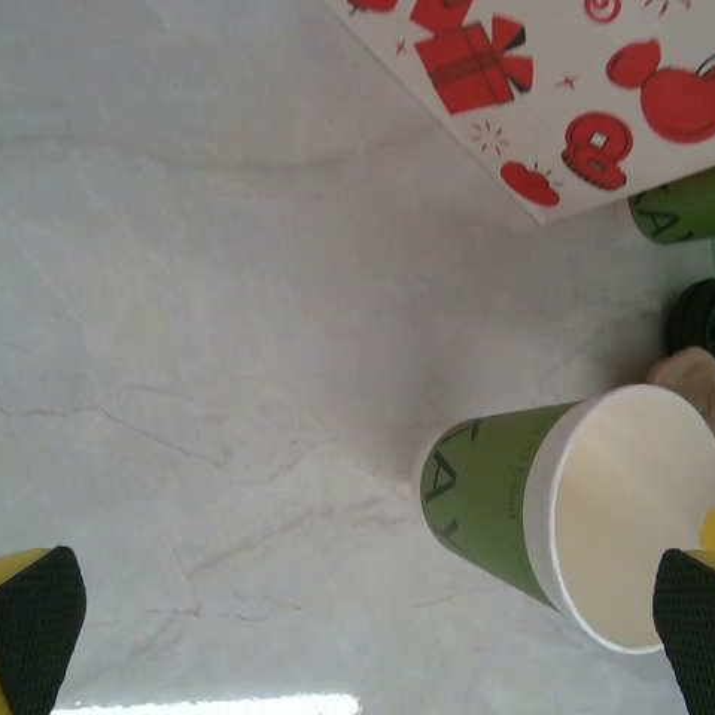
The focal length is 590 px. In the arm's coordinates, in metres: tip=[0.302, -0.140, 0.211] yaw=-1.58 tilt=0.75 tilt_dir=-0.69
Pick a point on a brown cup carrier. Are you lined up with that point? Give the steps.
Brown cup carrier: pixel (691, 373)
Going straight down, the gripper lands at: (145, 481)
Offset right in the picture ≈ 0.351 m
Offset up in the picture ≈ 0.058 m
Picture right, in the arm's axes = (cos(yaw), sin(yaw)) = (cos(-1.58), sin(-1.58)) = (-0.009, -1.000)
Picture up, in the arm's axes = (-sin(yaw), cos(yaw)) = (1.000, -0.009)
Move = offset right * picture right + offset up * picture up = 0.351 * (-0.009, -1.000) + 0.058 * (1.000, -0.009) = (0.055, -0.352) m
Target = tip + move = (0.302, -0.140) + (0.055, -0.352) = (0.357, -0.492) m
Length of the move = sqrt(0.055^2 + (-0.352)^2) = 0.356 m
Lined up (within 0.02 m)? 0.356 >= 0.02, so no
